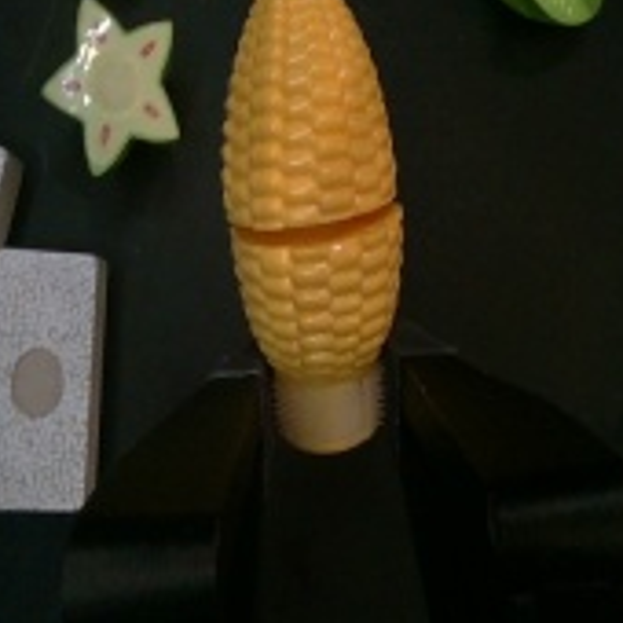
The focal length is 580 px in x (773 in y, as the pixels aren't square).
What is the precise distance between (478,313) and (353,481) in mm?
87

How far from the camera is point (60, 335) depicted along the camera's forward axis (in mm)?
239

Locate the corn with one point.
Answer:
(313, 170)

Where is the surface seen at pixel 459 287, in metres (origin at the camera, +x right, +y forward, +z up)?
(0.074, 0.285, 0.009)

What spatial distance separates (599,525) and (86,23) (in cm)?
22.6

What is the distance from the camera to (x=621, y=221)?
0.298 meters

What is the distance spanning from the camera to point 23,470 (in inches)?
9.38

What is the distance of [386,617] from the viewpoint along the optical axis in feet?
0.921

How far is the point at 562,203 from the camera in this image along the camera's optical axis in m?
0.293

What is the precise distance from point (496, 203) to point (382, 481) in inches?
4.66

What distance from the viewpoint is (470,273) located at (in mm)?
286

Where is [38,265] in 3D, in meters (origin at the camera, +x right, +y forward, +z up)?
(-0.114, 0.238, 0.014)

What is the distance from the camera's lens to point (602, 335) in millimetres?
296

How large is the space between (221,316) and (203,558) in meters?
0.200

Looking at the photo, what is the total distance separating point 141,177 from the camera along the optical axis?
0.263 meters
